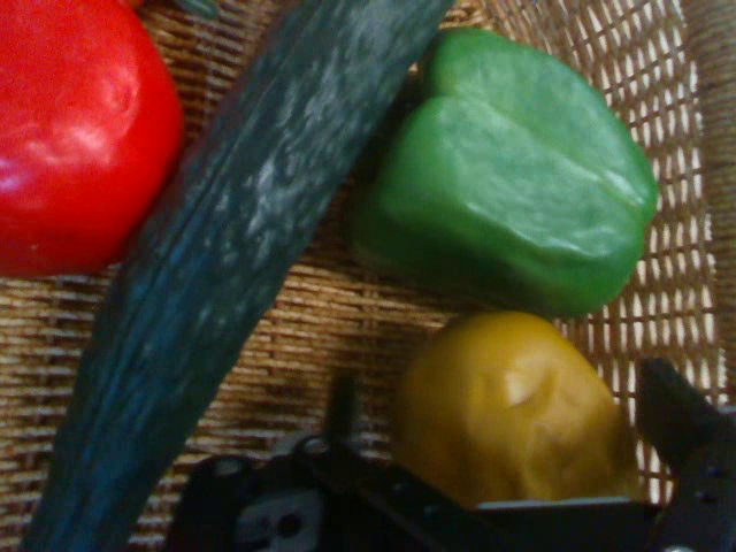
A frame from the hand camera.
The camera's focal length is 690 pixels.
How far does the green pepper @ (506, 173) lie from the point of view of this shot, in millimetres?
178

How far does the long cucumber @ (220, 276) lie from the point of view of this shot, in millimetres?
164

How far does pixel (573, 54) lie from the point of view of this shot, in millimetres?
257

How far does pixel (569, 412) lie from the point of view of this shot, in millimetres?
170

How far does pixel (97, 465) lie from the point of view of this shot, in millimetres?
168

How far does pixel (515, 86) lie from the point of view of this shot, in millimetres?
185

